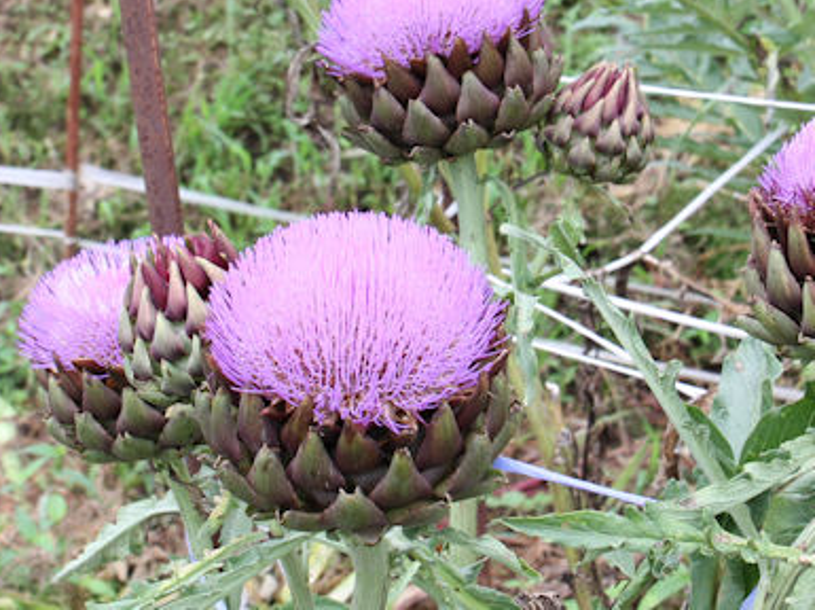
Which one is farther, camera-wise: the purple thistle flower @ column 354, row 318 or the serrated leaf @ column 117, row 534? The serrated leaf
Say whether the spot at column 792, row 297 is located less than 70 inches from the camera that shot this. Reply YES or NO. YES
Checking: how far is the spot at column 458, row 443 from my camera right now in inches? 27.6 inches
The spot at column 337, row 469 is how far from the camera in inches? 27.5 inches
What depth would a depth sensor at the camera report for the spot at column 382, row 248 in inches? 28.2 inches
